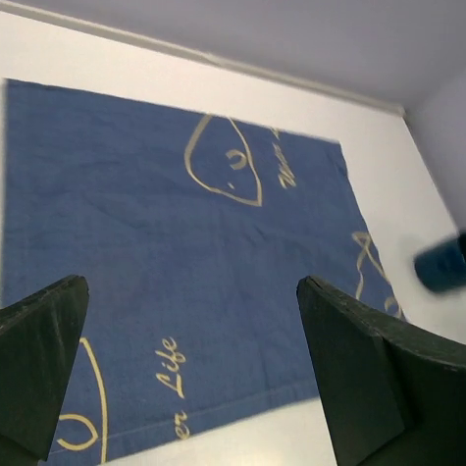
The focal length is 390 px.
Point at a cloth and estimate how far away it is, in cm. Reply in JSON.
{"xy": [192, 218], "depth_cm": 48.2}
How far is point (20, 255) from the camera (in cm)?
36.7
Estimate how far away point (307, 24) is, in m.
0.646
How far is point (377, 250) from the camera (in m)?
0.624
